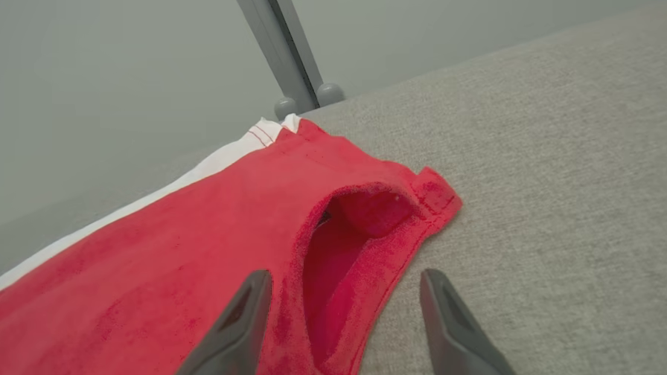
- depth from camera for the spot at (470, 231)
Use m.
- 0.139 m
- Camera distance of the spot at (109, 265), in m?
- 0.162 m
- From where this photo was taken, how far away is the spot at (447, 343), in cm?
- 7.5 cm
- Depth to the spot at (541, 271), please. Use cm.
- 11.6 cm
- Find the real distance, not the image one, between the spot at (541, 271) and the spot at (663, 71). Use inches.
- 5.3 in
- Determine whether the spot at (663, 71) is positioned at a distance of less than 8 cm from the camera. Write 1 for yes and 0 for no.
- 0
